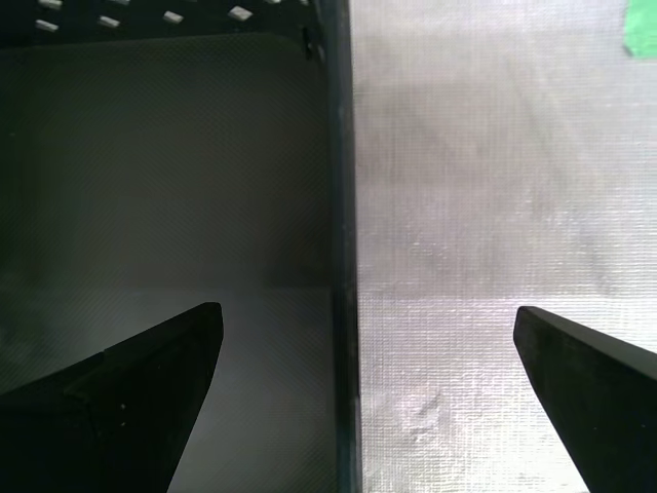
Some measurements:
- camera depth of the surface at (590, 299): 120 millimetres
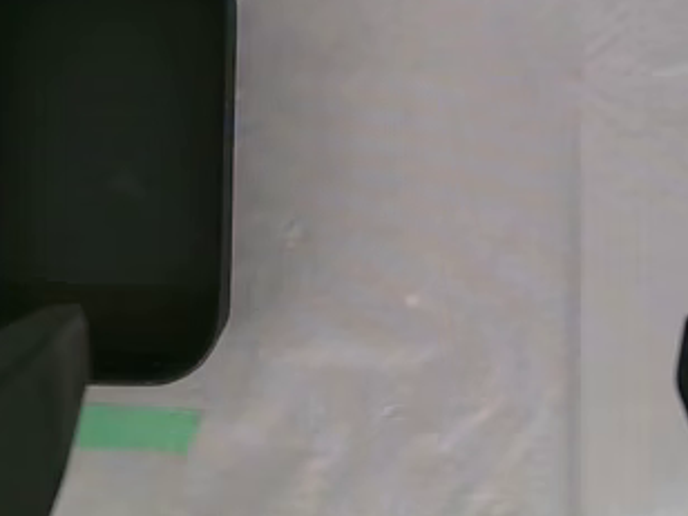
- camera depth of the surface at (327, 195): 384 millimetres
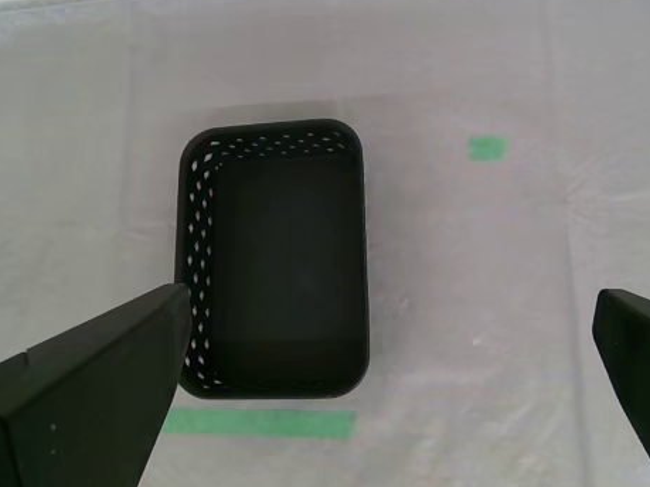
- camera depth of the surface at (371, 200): 436 millimetres
